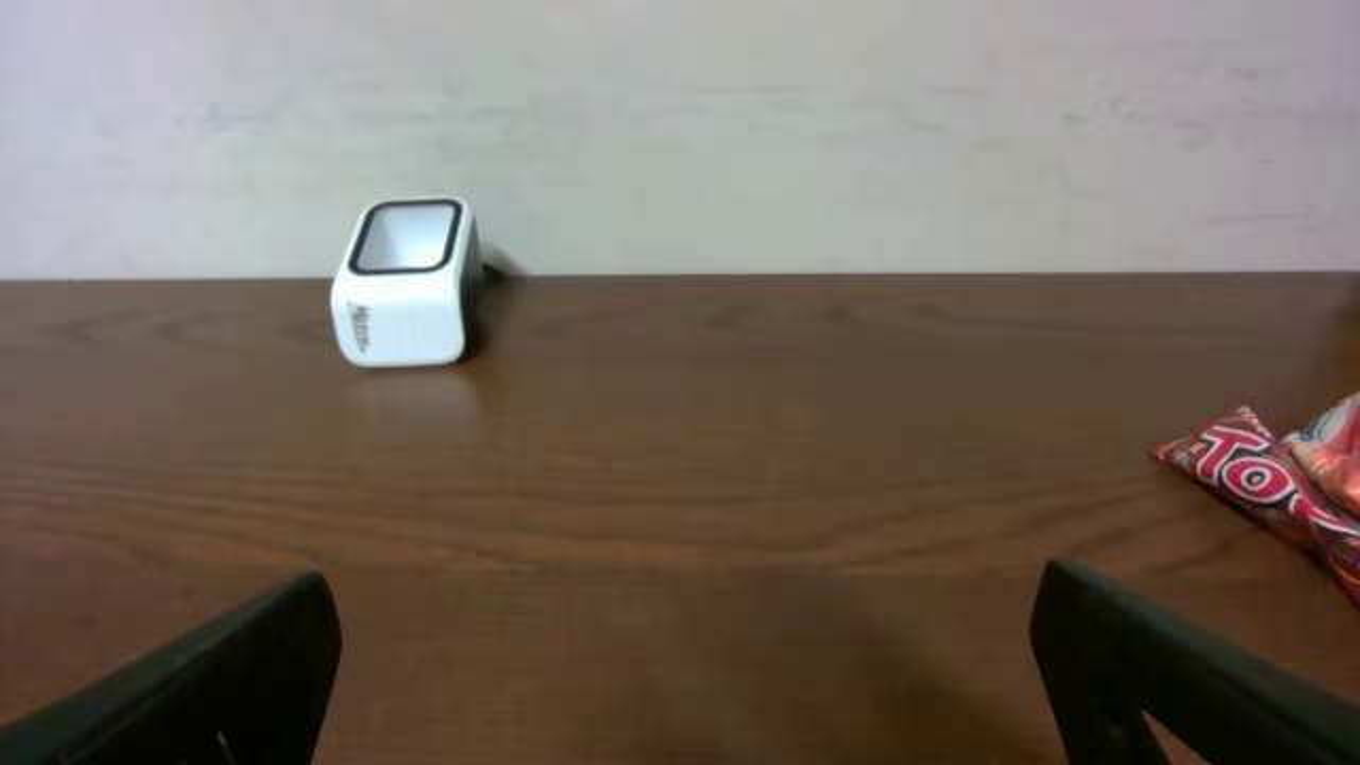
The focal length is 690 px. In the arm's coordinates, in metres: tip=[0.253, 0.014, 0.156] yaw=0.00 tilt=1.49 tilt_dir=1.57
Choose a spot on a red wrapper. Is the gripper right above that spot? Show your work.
Red wrapper: pixel (1235, 460)
Where the gripper would land: below the image
Gap right in the image ≈ 0.277 m
Gap up in the image ≈ 0.217 m
Image right, in the arm's axes = (cos(yaw), sin(yaw)) = (cos(0.00), sin(0.00)) = (1.000, 0.000)
Image up, in the arm's axes = (-sin(yaw), cos(yaw)) = (0.000, 1.000)
Move = gap right × image right + gap up × image up = 0.277 × (1.000, 0.000) + 0.217 × (0.000, 1.000) = (0.277, 0.217) m
Target = tip + move = (0.253, 0.014) + (0.277, 0.217) = (0.530, 0.231) m
Length of the move = √(0.277² + 0.217²) = 0.352 m
Lined up (within 0.02 m)? 0.352 ≥ 0.02, so no
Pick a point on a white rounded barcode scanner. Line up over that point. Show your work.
White rounded barcode scanner: pixel (409, 279)
Where the gripper would land: below the image
Gap right in the image ≈ -0.178 m
Gap up in the image ≈ 0.356 m
Image right, in the arm's axes = (cos(yaw), sin(yaw)) = (cos(0.00), sin(0.00)) = (1.000, 0.000)
Image up, in the arm's axes = (-sin(yaw), cos(yaw)) = (0.000, 1.000)
Move = gap right × image right + gap up × image up = -0.178 × (1.000, 0.000) + 0.356 × (0.000, 1.000) = (-0.178, 0.356) m
Target = tip + move = (0.253, 0.014) + (-0.178, 0.356) = (0.075, 0.370) m
Length of the move = √((-0.178)² + 0.356²) = 0.398 m
Lined up already (within 0.02 m)? 0.398 ≥ 0.02, so no
